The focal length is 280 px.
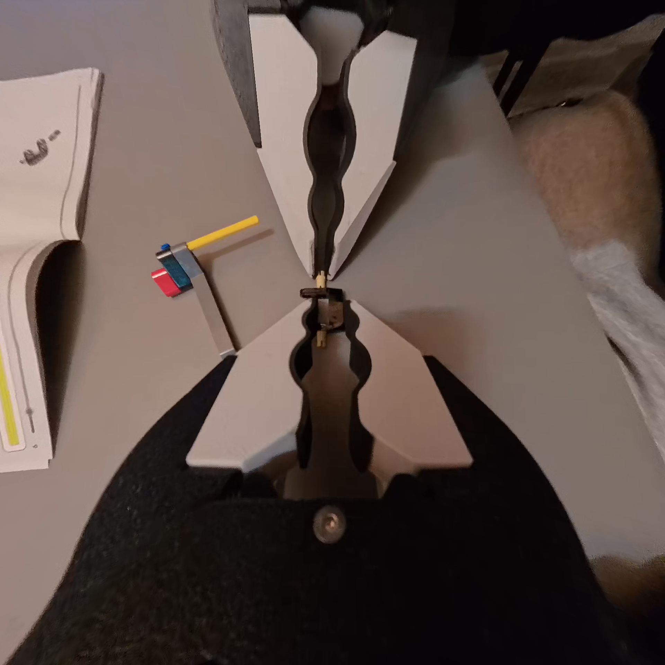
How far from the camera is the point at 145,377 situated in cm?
14.8

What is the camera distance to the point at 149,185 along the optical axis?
178 mm

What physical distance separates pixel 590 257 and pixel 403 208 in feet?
0.68

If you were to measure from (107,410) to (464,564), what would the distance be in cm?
17.0

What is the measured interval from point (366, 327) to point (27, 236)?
0.21m

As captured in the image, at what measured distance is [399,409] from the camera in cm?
7.7

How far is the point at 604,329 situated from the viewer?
0.800 feet

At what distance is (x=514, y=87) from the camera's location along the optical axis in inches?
21.87

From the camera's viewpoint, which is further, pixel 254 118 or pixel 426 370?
pixel 254 118

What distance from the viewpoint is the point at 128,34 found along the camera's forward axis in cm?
21.2

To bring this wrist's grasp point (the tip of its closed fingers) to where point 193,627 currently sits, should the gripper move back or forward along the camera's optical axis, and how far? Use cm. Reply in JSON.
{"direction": "back", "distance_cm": 11.4}

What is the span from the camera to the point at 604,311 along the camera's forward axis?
0.25 m

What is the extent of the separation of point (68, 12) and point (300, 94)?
0.27 meters

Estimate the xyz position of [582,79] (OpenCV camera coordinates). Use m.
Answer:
(0.996, -1.008, 1.112)

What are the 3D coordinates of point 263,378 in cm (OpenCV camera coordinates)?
(-2.2, 1.4, 8.7)

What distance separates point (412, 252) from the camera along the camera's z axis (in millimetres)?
165

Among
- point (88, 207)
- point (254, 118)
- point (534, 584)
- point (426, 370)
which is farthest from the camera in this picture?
point (88, 207)

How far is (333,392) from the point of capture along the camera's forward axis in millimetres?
146

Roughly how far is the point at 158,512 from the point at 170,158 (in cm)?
21.0

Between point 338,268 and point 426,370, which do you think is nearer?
point 426,370

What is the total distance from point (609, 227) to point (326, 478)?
12.72 inches

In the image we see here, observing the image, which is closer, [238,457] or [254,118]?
[238,457]

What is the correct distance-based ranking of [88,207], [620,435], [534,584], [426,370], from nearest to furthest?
[534,584], [426,370], [620,435], [88,207]

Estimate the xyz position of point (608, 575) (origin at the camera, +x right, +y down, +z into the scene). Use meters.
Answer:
(0.123, 0.109, 0.125)

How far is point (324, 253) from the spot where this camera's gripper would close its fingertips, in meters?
0.03

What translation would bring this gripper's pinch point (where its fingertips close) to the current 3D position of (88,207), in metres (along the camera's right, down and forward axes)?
(-0.153, -0.064, 0.022)

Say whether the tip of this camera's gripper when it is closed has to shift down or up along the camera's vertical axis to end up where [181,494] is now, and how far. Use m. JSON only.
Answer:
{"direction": "down", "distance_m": 0.048}
